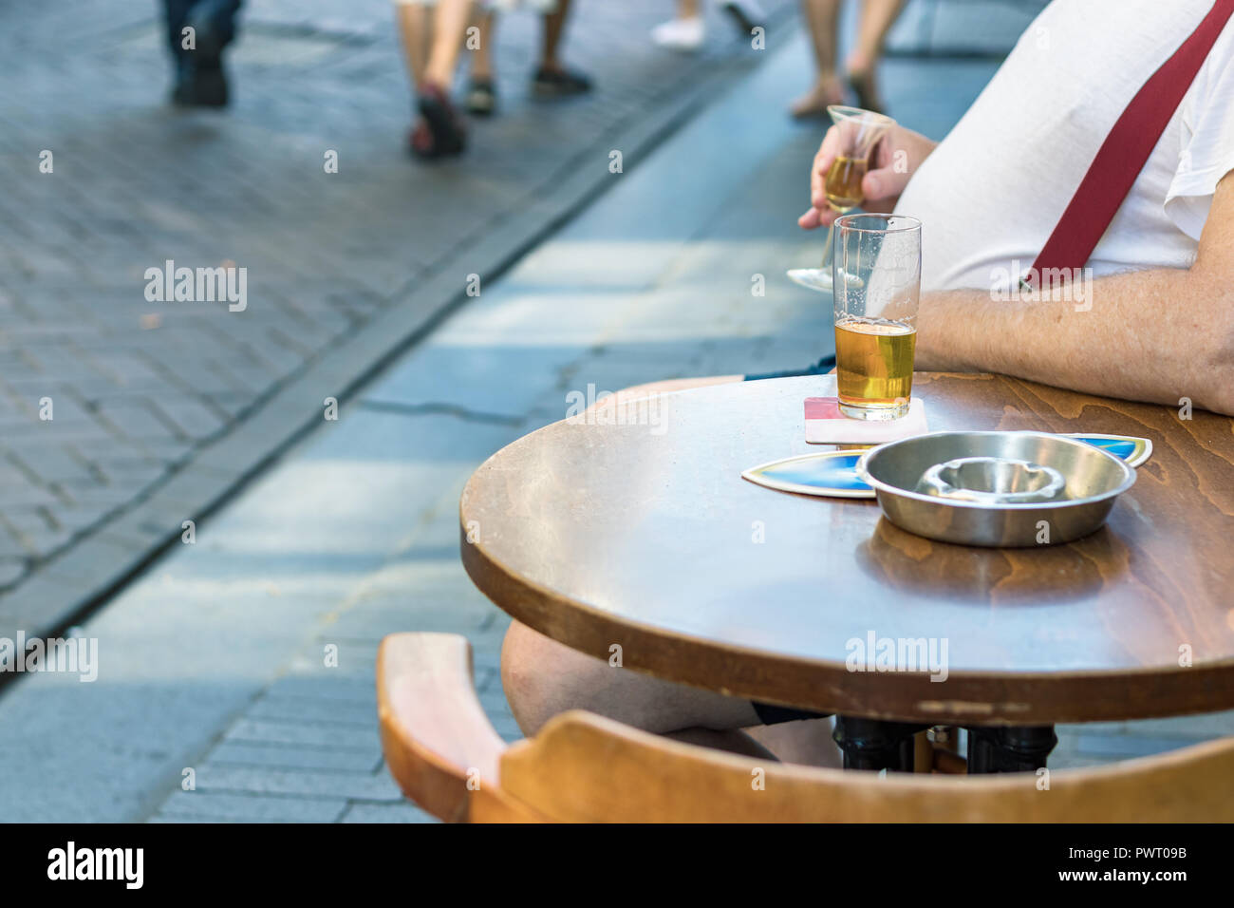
Sanity check: how long is the pink coaster at (859,428) really? In m, please.
Answer:
0.1 metres
Confirm or deny: the glass of beer at (875,312) is wider than 0.093 metres. Return a boolean.
Answer:
false
Along its longest axis, how long is the metal ashtray? In m, please.
Answer:
0.2 metres
What distance is the glass of beer at (875,312) from the camera at? In m, please.
Answer:
1.7 metres
